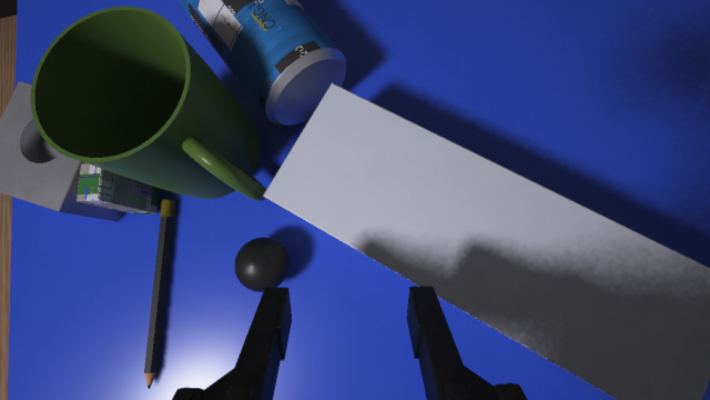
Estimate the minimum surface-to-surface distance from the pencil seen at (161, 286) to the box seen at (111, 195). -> 0.6 centimeters.
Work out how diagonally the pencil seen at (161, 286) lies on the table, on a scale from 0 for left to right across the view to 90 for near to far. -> 90 deg.
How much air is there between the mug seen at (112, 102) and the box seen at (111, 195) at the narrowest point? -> 0.6 centimeters.
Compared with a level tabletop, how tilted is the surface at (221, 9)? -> 26 deg.
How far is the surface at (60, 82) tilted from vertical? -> 0 deg.
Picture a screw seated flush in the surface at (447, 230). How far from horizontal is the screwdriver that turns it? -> 90 deg.
